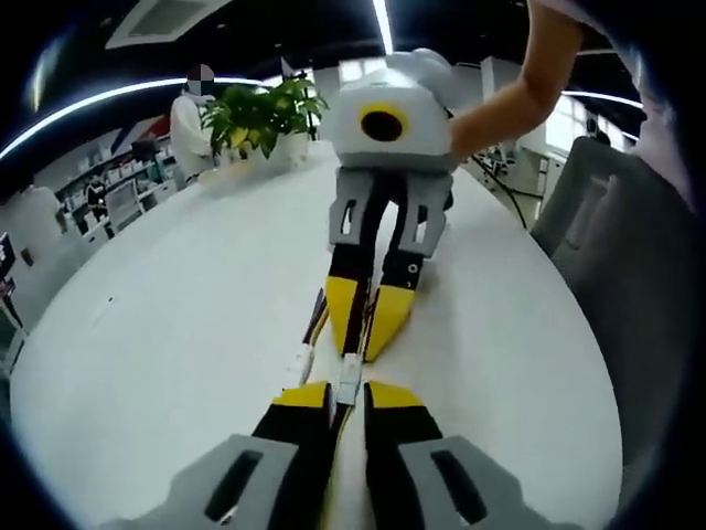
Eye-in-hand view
(1) Find the depth of the spare white connector @ [300, 362]. (in cm) Round it.
Solution: Approximately 14 cm.
(2) Verify: the potted plant @ [260, 115] has smaller depth from the camera than the white table @ [166, 309].
Solution: No.
(3) What distance is the white JST connector @ [349, 378] from the camera at, in cm? Round it.
Solution: Approximately 13 cm.
(4) Looking at this photo, what's the depth of the surface at [380, 271], in cm? Round it.
Solution: Approximately 22 cm.
(5) Depth check: is the surface at [300, 298] in front of the surface at [357, 427] from the camera's point of view?
Solution: No.
(6) How much greater is the camera distance to the surface at [318, 85] than to the surface at [182, 414], in cm? Round it.
Solution: Approximately 399 cm.
(7) What depth would a depth sensor at the camera report for the surface at [211, 430], in cm? Round it.
Solution: Approximately 10 cm.
